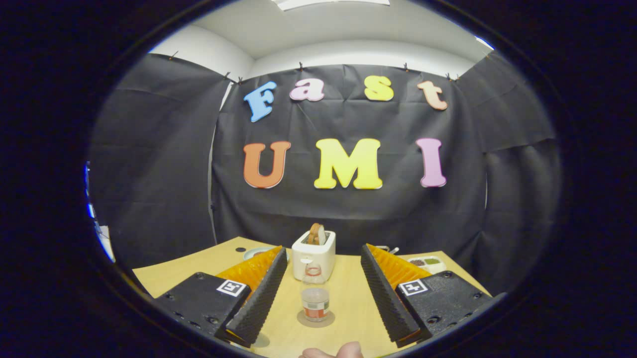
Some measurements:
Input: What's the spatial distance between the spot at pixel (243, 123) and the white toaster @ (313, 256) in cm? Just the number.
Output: 113.2
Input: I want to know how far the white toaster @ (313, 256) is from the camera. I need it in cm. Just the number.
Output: 44.3
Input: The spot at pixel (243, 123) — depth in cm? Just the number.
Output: 103.5
